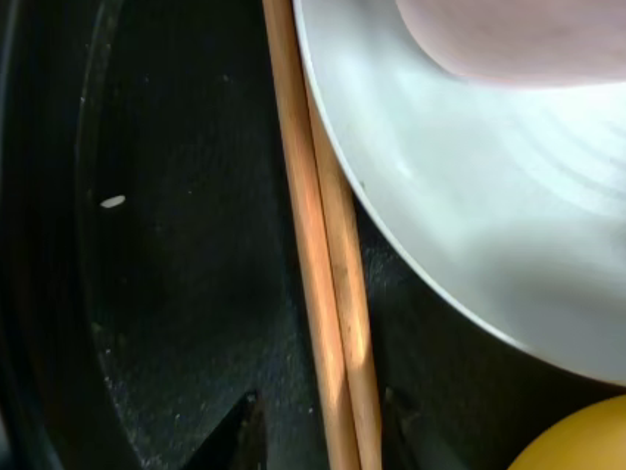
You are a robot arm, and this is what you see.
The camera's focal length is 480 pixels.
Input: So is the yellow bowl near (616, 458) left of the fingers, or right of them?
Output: That's right.
